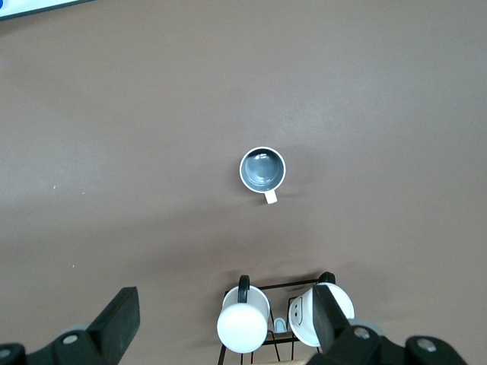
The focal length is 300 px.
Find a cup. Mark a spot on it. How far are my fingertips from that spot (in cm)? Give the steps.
Where the fingertips would meet: pixel (226, 290), depth ≈ 16.4 cm
Cup: pixel (263, 168), depth ≈ 61.3 cm
Forward = object depth - fingertip depth = 61.3 - 16.4 = 44.9 cm
Right of the fingertips ≈ 4.9 cm
Down from the fingertips ≈ -9.1 cm
Total distance = √(forward² + right² + down²) = √(44.9² + 4.9² + (-9.1)²) = 46.1 cm
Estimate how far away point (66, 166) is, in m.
0.651
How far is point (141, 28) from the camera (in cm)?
61.1
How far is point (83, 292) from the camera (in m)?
0.679
